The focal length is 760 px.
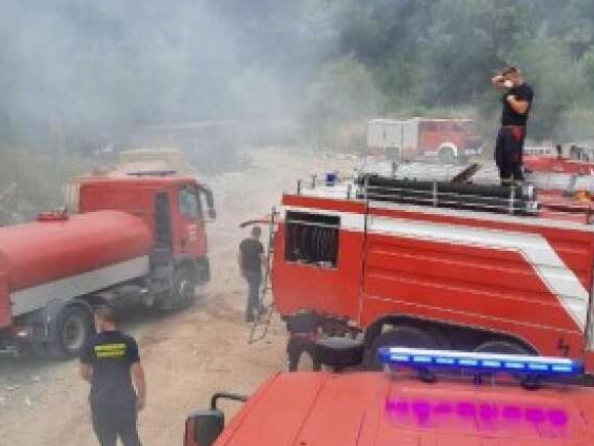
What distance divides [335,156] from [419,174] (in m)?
26.2

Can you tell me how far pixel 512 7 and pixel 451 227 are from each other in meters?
39.3

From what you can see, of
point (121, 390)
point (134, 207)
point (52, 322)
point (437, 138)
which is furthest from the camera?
point (437, 138)

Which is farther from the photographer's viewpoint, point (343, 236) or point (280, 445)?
point (343, 236)

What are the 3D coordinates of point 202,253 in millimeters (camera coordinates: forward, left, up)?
(13515, 1667, -546)

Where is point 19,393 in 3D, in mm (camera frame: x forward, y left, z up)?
(9281, 3379, -2082)

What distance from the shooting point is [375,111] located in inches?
1725

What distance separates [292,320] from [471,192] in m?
2.58

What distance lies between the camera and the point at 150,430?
25.5 ft

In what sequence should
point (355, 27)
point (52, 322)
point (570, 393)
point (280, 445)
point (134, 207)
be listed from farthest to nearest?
point (355, 27)
point (134, 207)
point (52, 322)
point (570, 393)
point (280, 445)

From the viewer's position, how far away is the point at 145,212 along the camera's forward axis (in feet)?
41.6

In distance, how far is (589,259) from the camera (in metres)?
7.06

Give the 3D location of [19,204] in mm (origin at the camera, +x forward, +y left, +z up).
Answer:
(19084, 6876, 460)

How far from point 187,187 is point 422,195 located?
6003 mm

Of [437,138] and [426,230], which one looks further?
[437,138]

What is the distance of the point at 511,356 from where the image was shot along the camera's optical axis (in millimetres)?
3210

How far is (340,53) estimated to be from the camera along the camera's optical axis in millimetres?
50000

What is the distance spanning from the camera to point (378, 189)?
334 inches

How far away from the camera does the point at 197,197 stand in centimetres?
1346

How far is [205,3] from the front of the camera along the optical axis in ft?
141

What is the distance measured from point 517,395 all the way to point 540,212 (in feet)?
16.2

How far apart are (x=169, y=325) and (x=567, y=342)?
22.2ft

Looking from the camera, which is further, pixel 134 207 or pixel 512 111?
pixel 134 207
